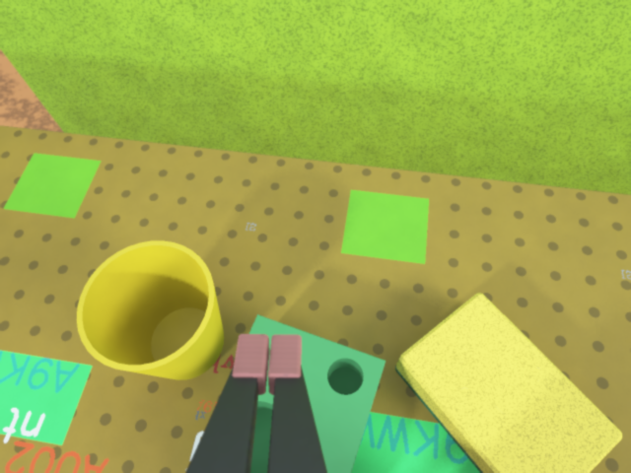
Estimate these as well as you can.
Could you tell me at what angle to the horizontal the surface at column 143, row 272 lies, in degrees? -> 82°.
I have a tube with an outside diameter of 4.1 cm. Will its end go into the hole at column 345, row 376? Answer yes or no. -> No.
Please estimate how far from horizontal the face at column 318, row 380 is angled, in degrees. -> 0°.
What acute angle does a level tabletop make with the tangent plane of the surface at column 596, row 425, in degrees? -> 0°.
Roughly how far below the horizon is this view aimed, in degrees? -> 62°.
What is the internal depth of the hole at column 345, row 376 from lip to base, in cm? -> 2.3 cm.
